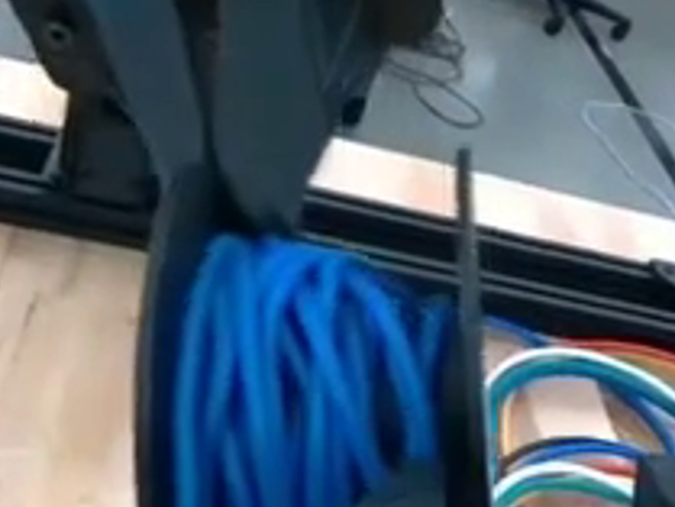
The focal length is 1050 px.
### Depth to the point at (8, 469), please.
~39.7 cm

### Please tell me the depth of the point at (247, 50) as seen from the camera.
~14.4 cm

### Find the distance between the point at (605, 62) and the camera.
~362.8 cm

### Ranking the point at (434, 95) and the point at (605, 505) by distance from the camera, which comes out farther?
the point at (434, 95)

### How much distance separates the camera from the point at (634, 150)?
~305.9 cm

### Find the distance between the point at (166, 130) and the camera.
~14.1 cm

